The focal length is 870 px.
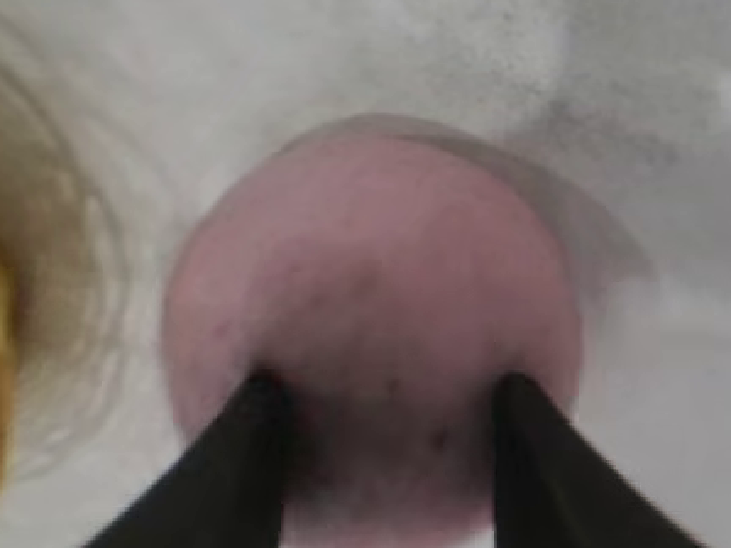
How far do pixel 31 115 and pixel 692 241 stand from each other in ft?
0.439

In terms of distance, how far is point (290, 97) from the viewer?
0.164 metres

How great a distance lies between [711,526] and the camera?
17.0 cm

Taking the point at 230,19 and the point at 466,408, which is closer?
the point at 466,408

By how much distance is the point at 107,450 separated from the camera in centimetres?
21.0

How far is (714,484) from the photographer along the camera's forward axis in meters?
0.166

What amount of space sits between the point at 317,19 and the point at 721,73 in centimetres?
7.1

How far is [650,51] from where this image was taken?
0.141m

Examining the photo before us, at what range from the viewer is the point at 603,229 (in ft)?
0.508

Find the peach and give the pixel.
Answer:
[371, 278]

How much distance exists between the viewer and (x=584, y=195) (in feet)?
0.504

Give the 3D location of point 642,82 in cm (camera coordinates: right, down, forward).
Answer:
(4.7, -3.2, 14.4)

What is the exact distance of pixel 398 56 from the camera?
15.5 cm

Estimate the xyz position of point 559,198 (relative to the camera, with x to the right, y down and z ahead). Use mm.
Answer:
(35, -14, 155)

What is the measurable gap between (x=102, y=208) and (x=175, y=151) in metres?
0.023

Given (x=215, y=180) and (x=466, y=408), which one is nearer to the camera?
(x=466, y=408)
